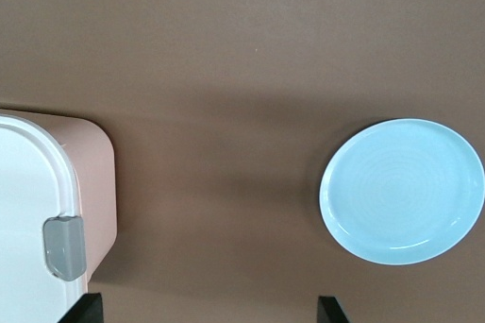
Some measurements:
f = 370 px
How far in the gripper's pointing direction does the blue plate at (402, 191) lie beyond the fingertips? In m, please. No need to be exact. Return JSON.
=> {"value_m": 0.28}
Give the along-axis distance from the fingertip plane to the white lidded box at (18, 227). In m, please. No need to be exact. Return JSON.
=> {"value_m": 0.19}
sideways and vertical correction to aim the gripper at the blue plate at (402, 191)? In m, please. No need to be exact. Return JSON. Use signs: + is right and up.
=> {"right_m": 0.21, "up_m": 0.00}
Determine whether the white lidded box at (18, 227) is positioned to the right of the gripper in the frame. Return JSON.
=> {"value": false}
